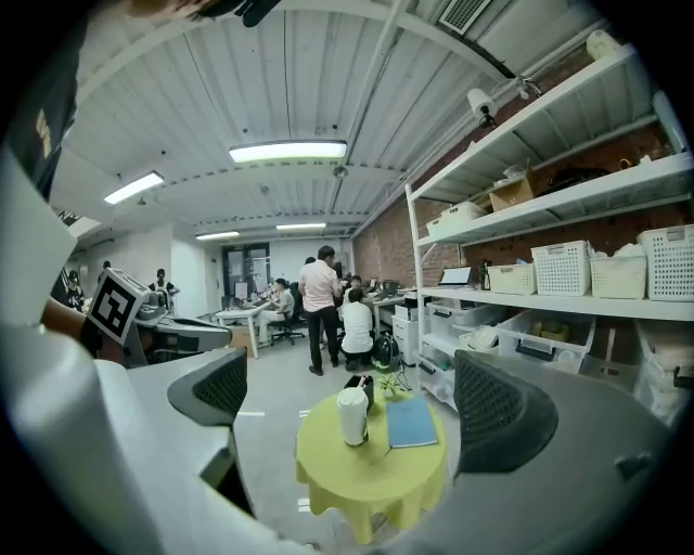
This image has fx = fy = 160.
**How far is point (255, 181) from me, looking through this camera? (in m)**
approx. 2.05 m

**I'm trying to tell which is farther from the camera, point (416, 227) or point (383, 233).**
point (383, 233)

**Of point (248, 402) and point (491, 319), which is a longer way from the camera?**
point (248, 402)

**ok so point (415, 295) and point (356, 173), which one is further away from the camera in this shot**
point (356, 173)

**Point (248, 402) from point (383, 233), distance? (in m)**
approx. 3.64 m

